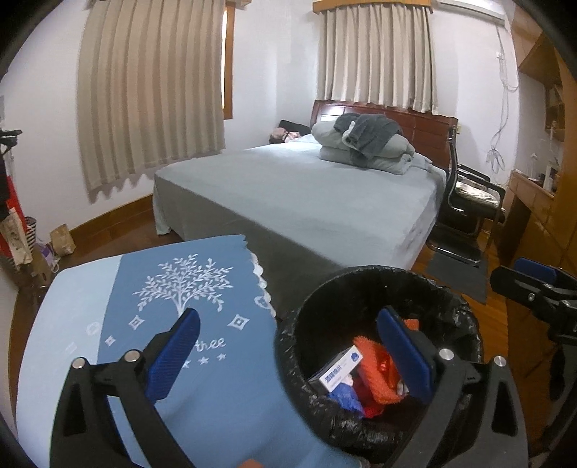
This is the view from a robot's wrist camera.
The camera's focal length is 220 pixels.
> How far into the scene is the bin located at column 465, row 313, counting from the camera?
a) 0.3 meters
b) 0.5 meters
a)
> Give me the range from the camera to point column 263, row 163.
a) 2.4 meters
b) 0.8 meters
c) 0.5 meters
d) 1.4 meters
d)
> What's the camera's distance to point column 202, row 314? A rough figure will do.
0.3 meters
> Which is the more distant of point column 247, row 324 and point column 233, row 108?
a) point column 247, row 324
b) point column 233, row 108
b)
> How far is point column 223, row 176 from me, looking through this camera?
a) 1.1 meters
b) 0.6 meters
a)
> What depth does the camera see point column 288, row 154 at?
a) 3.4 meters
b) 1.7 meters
b)
